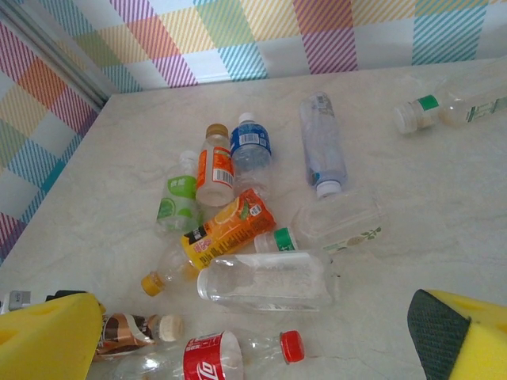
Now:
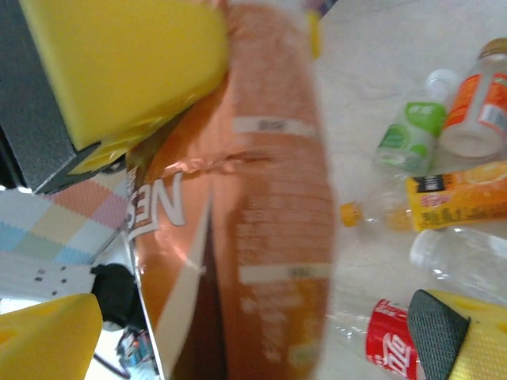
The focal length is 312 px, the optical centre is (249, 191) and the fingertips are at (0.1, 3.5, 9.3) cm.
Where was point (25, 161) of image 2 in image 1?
out of view
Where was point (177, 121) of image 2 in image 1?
out of view
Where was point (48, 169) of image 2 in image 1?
out of view
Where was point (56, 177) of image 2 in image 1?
out of view
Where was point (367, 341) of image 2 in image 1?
[185, 379]
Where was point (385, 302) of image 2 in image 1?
[192, 340]
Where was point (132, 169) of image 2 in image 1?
out of view
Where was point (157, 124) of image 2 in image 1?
out of view
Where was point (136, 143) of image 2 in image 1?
out of view
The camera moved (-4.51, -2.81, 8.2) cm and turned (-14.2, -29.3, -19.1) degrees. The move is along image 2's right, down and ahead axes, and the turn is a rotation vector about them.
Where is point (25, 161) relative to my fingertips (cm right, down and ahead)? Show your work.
Match in image 1: out of view, so can't triangulate
Estimated depth ≈ 8.1 cm
Right of the camera = (x - centre x) × depth / focal length = (25 - 249) × 8.1 / 312 = -5.8 cm
Down from the camera = (y - centre y) × depth / focal length = (161 - 191) × 8.1 / 312 = -0.8 cm
Offset = (right, down, depth) - fingertips = (-5.8, -0.8, 8.1) - (0.1, 3.5, 9.3) = (-5.9, -4.3, -1.2) cm
Between the fingers? no
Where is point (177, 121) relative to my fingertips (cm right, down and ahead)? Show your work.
Match in image 1: out of view, so can't triangulate
Estimated depth ≈ 7.5 cm
Right of the camera = (x - centre x) × depth / focal length = (177 - 249) × 7.5 / 312 = -1.7 cm
Down from the camera = (y - centre y) × depth / focal length = (121 - 191) × 7.5 / 312 = -1.7 cm
Offset = (right, down, depth) - fingertips = (-1.7, -1.7, 7.5) - (0.1, 3.5, 9.3) = (-1.8, -5.2, -1.8) cm
Between the fingers? no
